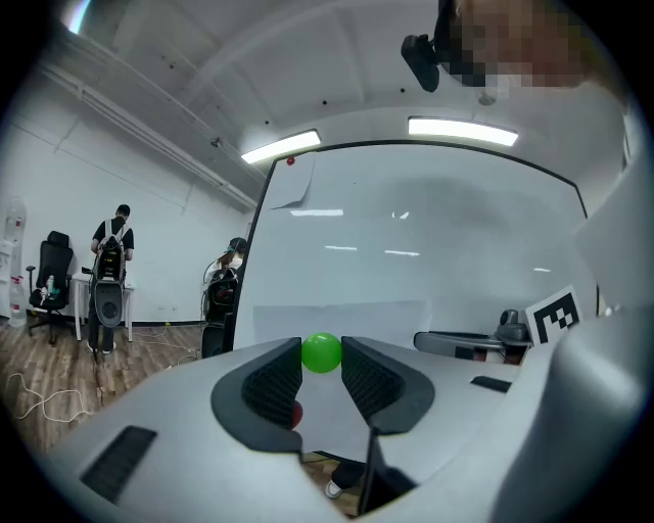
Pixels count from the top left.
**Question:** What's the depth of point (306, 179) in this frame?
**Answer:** Around 44.9 centimetres.

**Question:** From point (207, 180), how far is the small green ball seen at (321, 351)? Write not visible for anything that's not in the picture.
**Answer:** Approximately 327.3 centimetres.

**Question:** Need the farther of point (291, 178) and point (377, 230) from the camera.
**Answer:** Point (291, 178) is farther.

